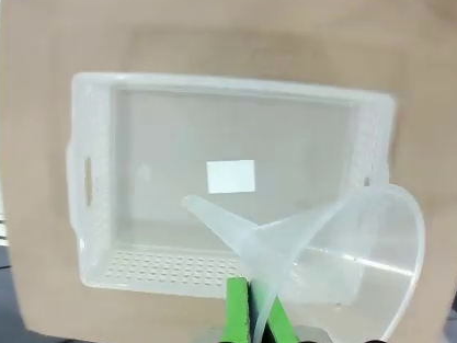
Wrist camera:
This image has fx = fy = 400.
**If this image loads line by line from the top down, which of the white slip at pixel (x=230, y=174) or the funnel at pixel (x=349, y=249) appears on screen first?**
The white slip

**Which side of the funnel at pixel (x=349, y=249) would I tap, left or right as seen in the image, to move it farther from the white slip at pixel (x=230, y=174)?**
Left

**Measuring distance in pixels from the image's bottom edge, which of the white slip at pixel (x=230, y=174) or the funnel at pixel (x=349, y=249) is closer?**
The funnel

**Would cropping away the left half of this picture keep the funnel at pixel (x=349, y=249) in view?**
Yes

